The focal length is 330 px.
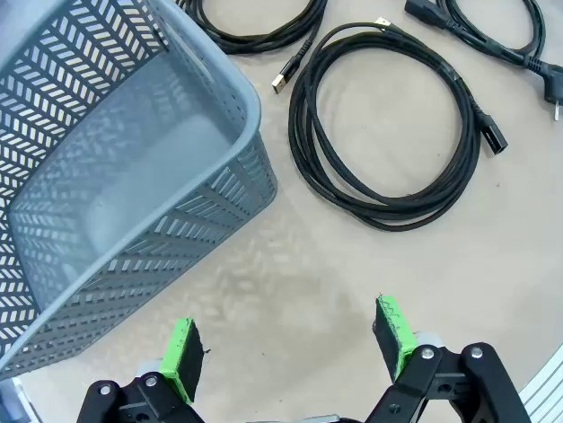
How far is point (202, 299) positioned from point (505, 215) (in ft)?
0.857

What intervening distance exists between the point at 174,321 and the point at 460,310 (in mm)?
233

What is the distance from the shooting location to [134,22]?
243mm

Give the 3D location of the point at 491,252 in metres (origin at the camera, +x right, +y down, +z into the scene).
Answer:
(0.170, 0.033, 0.224)

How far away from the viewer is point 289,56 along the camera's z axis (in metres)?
0.276

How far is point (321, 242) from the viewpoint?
245mm

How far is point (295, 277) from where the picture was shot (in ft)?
0.801

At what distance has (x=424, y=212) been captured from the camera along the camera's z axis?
227 millimetres

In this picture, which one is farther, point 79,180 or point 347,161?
point 79,180

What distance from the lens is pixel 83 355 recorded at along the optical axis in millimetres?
259

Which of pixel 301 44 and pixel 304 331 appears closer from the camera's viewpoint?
pixel 304 331

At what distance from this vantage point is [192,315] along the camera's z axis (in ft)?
0.820

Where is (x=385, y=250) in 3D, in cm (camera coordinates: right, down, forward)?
(7.9, 2.9, 23.7)

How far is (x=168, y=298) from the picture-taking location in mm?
255

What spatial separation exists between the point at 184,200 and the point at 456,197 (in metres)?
0.197

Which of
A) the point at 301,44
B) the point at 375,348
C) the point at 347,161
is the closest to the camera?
the point at 375,348

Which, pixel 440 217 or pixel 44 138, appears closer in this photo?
pixel 440 217

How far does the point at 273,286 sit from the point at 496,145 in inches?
8.42

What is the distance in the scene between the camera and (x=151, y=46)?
0.923 ft

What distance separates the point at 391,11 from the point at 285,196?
21.8 cm

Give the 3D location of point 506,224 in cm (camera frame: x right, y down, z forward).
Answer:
(18.7, 1.1, 22.5)

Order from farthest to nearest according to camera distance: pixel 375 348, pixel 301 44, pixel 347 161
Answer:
pixel 301 44
pixel 347 161
pixel 375 348

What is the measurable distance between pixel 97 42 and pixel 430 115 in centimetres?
30.5
